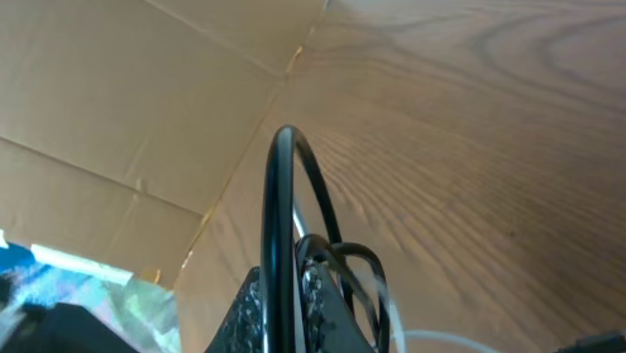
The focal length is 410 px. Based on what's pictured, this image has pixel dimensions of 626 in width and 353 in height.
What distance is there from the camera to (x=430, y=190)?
1.505ft

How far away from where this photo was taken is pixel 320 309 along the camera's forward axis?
78 millimetres

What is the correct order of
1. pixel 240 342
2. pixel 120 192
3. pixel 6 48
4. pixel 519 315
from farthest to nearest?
pixel 120 192 > pixel 6 48 > pixel 519 315 > pixel 240 342

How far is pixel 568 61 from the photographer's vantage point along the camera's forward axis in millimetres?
387

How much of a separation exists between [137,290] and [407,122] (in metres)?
0.81

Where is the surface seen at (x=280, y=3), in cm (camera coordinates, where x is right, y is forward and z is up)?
(-7.4, 89.4, 38.7)

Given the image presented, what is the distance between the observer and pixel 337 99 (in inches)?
27.92

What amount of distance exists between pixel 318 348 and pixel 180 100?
0.89m

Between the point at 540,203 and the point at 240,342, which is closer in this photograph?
the point at 240,342

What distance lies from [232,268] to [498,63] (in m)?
0.57

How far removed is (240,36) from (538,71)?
64.3cm

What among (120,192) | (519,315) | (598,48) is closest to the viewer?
(519,315)

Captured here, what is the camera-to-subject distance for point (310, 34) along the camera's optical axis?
3.053 ft

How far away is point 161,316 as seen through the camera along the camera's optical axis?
1.05 meters

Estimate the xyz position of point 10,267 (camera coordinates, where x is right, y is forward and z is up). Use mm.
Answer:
(-681, 875, -206)

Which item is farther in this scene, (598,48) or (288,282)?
(598,48)

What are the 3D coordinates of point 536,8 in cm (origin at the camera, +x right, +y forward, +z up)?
(23.4, 44.0, 17.7)

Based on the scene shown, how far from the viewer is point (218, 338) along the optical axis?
6.5cm

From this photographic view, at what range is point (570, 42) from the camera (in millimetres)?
392

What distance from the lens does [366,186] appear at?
0.55m

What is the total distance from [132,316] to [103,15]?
72.6cm

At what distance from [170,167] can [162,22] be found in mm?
321
